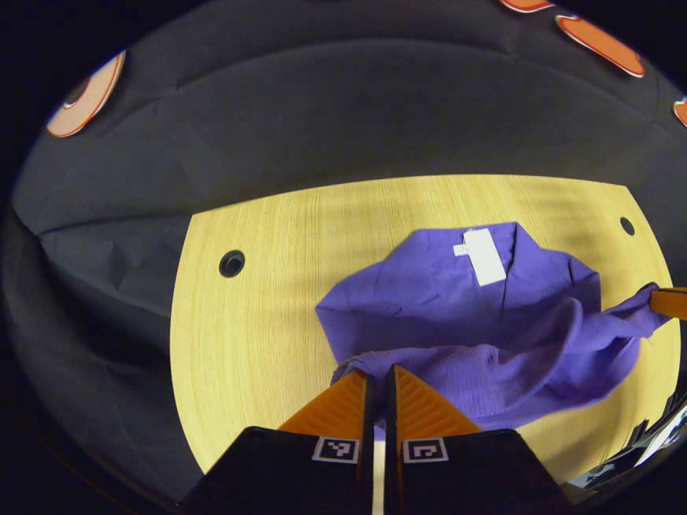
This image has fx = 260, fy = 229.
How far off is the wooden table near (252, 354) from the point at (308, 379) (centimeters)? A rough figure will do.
around 10 cm
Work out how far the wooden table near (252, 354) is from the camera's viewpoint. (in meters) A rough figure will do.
around 0.35 m
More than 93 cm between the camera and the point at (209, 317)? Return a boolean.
false
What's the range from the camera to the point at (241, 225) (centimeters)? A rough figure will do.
around 48 cm
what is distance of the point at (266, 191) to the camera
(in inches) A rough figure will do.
around 17 in
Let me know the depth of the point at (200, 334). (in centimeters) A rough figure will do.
around 38 cm
